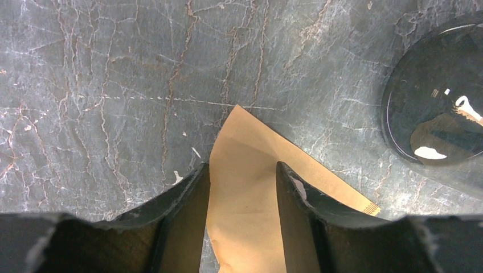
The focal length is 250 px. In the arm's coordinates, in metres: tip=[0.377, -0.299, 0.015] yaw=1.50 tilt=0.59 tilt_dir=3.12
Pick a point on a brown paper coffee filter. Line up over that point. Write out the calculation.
Brown paper coffee filter: at (250, 148)
Where the gripper would land: (242, 167)
Offset right in the image ≈ 0.006 m
Offset up in the image ≈ 0.012 m
Image right, in the arm's axes = (cos(yaw), sin(yaw)) = (cos(1.50), sin(1.50)) = (0.071, 0.997)
Image up, in the arm's axes = (-sin(yaw), cos(yaw)) = (-0.997, 0.071)
Move = offset right · image right + offset up · image up = 0.006 · (0.071, 0.997) + 0.012 · (-0.997, 0.071) = (-0.012, 0.007) m
New position = tip + move = (0.377, -0.299) + (-0.012, 0.007) = (0.365, -0.292) m
Distance to move = √((-0.012)² + 0.007²) = 0.014 m
Already lined up (within 0.02 m)? 0.014 < 0.02, so yes
